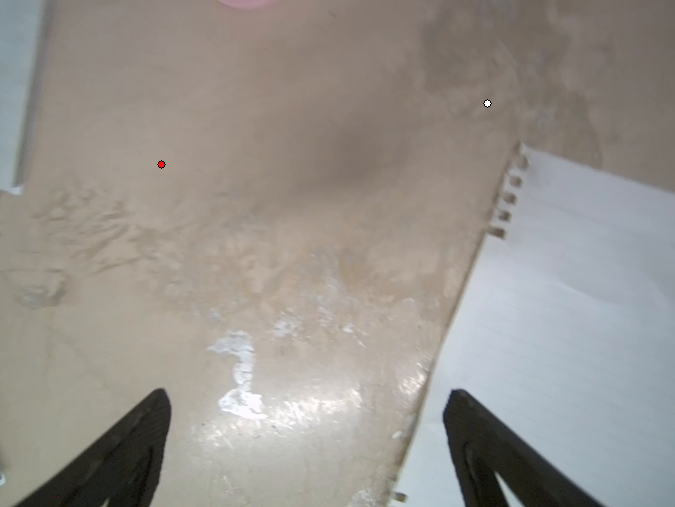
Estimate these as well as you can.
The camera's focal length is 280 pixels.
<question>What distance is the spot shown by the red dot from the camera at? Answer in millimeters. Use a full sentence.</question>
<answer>The camera sees the spot shown by the red dot at a depth of 181 millimeters.</answer>
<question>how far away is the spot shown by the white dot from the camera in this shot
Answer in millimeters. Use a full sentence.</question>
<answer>From the viewpoint of this photo, the spot shown by the white dot is 172 millimeters away.</answer>
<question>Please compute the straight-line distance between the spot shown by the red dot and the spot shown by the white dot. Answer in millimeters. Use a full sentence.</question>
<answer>The distance of the spot shown by the red dot from the spot shown by the white dot is about 206 millimeters.</answer>
